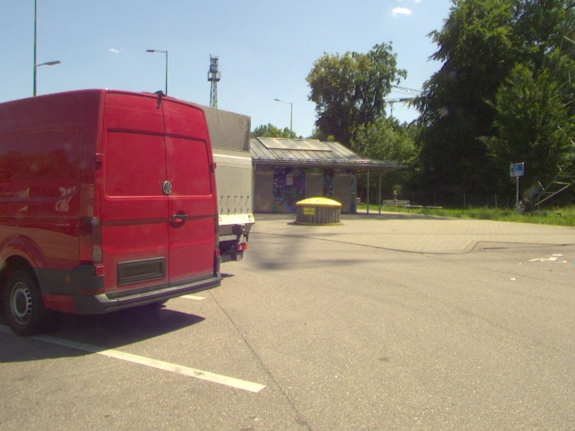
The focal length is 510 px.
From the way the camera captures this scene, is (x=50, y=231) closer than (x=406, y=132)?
Yes

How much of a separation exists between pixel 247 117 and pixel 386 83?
57.3 meters

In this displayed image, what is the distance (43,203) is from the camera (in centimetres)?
508

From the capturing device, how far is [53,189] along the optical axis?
16.6 ft

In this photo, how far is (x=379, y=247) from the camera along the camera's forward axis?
14.4m

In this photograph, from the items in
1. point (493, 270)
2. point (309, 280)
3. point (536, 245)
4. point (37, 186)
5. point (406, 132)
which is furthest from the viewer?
point (406, 132)

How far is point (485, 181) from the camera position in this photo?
50.0 meters

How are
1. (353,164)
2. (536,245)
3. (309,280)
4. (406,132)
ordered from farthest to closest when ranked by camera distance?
(406,132), (353,164), (536,245), (309,280)

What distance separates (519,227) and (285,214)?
1090 centimetres

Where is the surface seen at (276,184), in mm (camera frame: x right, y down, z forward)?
(-672, -1720, 29405)

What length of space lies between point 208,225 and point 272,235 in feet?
39.1

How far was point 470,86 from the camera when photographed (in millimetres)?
52703

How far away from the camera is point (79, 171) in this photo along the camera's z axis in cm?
484

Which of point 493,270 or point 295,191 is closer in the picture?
point 493,270

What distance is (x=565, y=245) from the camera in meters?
15.2

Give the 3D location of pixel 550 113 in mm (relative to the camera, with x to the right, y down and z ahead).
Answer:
(16380, -6170, 32869)

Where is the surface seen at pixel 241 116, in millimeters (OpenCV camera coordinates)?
(-861, -1737, 9247)

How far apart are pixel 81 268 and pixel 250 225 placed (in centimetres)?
500

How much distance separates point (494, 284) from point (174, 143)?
5892mm

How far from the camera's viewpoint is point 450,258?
12.2 m

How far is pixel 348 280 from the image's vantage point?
358 inches

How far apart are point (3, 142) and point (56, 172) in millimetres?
1154
